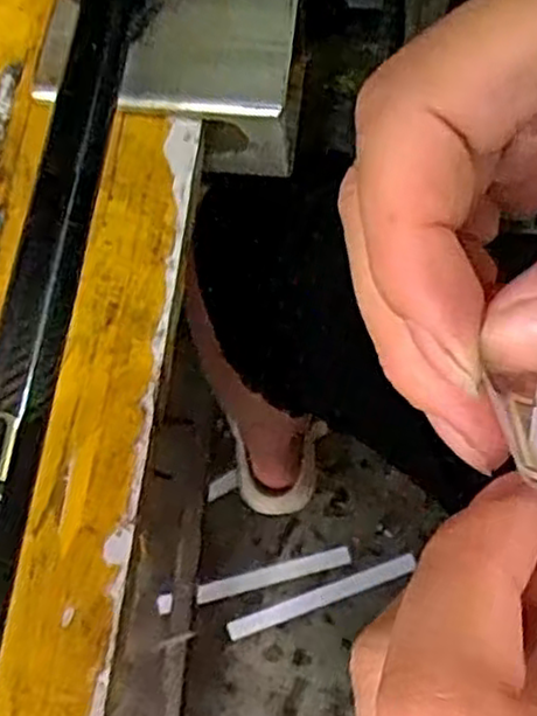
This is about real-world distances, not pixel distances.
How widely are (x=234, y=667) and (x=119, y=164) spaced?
73.0 cm

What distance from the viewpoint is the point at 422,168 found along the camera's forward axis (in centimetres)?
12.0

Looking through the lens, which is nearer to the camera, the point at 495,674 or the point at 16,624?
the point at 495,674

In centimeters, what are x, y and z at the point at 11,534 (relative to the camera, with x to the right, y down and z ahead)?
(-6.1, 4.2, 19.3)

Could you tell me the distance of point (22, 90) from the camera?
284 mm

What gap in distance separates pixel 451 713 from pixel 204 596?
0.845 m

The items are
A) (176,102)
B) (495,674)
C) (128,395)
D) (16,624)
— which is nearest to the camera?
(495,674)

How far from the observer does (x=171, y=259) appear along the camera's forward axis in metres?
0.257

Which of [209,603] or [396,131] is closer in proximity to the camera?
[396,131]

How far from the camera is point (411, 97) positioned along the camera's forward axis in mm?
119

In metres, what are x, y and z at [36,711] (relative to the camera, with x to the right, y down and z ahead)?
(-0.059, 0.090, 0.205)

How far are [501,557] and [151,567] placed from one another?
32.95 inches

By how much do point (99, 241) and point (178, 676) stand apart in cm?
67.7

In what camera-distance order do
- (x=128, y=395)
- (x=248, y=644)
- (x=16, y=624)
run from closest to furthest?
(x=16, y=624), (x=128, y=395), (x=248, y=644)

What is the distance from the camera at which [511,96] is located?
0.391 feet

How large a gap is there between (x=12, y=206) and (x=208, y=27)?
0.093 m

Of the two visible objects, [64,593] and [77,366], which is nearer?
[64,593]

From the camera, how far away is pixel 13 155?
0.898 ft

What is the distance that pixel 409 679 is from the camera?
10.2 centimetres

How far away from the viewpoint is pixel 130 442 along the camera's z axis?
0.234m

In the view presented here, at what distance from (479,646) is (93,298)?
0.587ft

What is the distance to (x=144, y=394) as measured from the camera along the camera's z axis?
0.788 ft

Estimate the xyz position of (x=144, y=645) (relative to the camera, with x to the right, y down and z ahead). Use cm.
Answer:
(-13.6, 31.4, 88.4)
